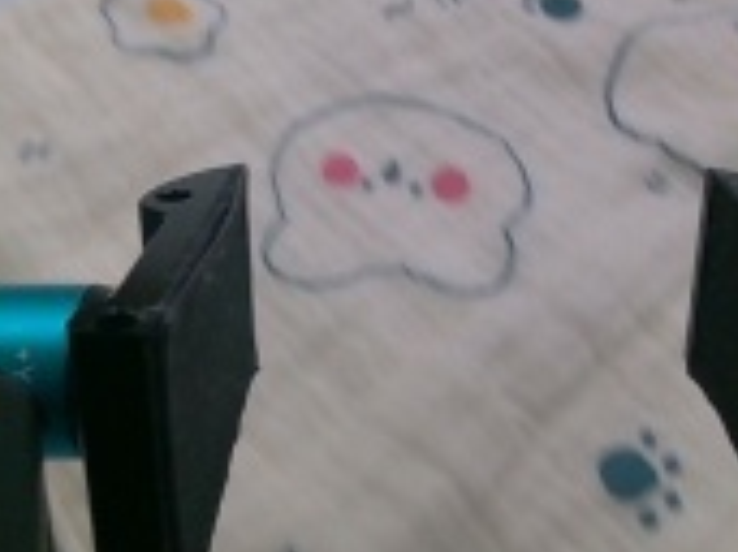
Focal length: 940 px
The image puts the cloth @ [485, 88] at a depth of 20.7 cm.
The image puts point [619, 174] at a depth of 19.8 cm.
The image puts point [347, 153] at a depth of 19.3 cm.
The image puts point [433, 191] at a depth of 19.0 cm.
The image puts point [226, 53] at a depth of 20.4 cm.
